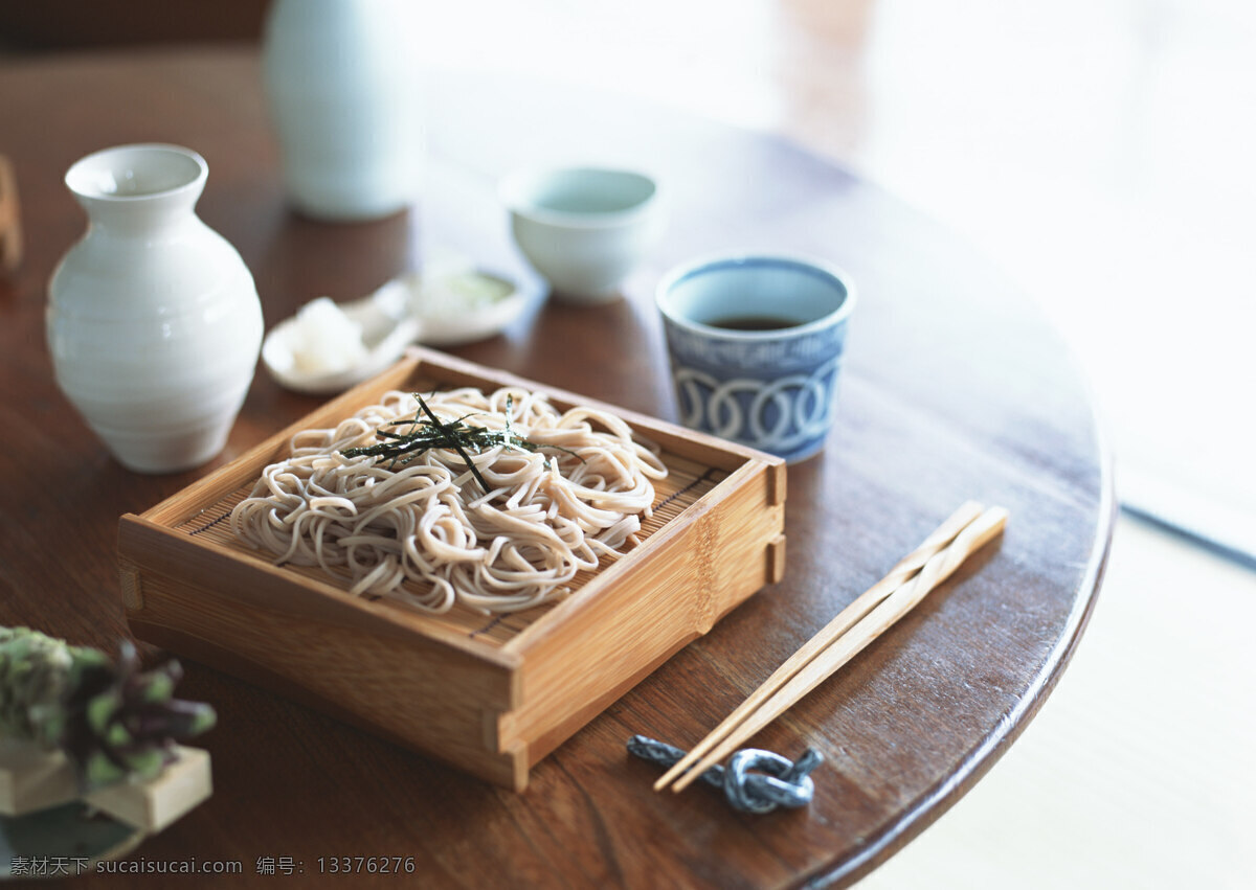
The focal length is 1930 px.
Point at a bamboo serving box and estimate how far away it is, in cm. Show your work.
Position in the image: (460, 651)
Endpoints: (128, 620), (781, 570)
Span in the image = √((781 - 128)² + (620 - 570)²) = 655 px
True span ≈ 23.0 cm
Depth = focal length × true span / span in the image = 1930 × 23.0 / 655 = 67.8 cm
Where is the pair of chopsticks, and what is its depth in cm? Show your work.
Position in the image: (846, 637)
Endpoints: (654, 790), (1001, 508)
Span in the image = √((1001 - 654)² + (790 - 508)²) = 447 px
True span ≈ 16.5 cm
Depth = focal length × true span / span in the image = 1930 × 16.5 / 447 = 71.2 cm
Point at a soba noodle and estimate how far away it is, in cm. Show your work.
Position in the image: (450, 508)
Endpoints: (231, 520), (653, 489)
Span in the image = √((653 - 231)² + (520 - 489)²) = 423 px
True span ≈ 15.2 cm
Depth = focal length × true span / span in the image = 1930 × 15.2 / 423 = 69.4 cm
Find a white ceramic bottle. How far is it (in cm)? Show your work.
Position in the image: (151, 313)
Endpoints: (133, 147), (171, 471)
Span in the image = √((171 - 133)² + (471 - 147)²) = 326 px
True span ≈ 13.2 cm
Depth = focal length × true span / span in the image = 1930 × 13.2 / 326 = 78.1 cm
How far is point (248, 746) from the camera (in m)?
0.673
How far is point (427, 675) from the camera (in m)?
0.642
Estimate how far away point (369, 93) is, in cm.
100.5
